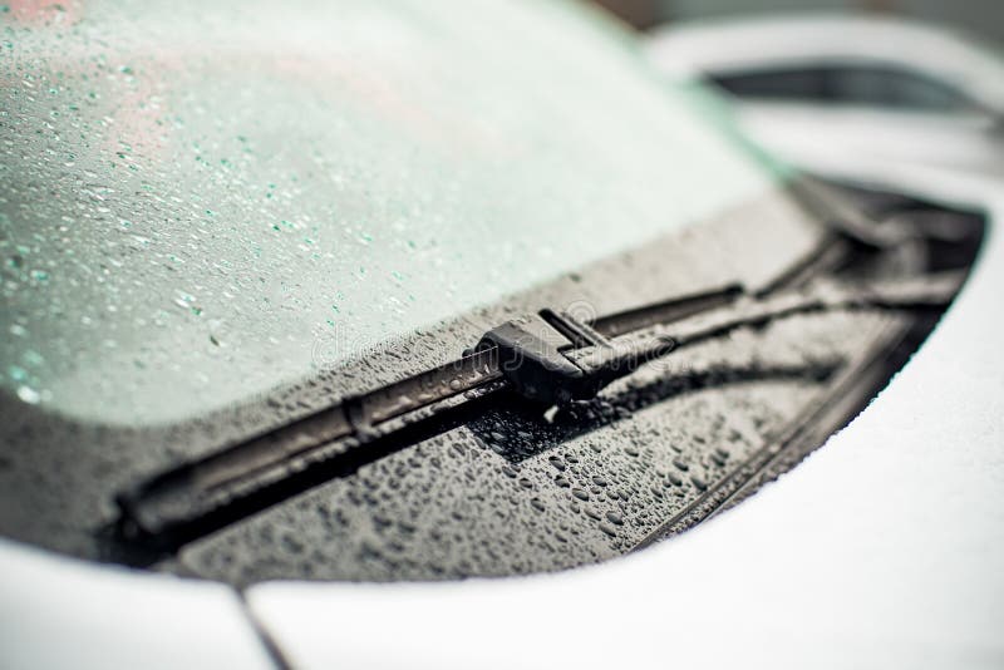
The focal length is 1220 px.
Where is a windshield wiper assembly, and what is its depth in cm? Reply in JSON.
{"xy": [481, 373], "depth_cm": 68.0}
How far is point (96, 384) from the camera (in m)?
0.603
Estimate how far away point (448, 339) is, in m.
0.698
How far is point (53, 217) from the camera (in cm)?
65.7
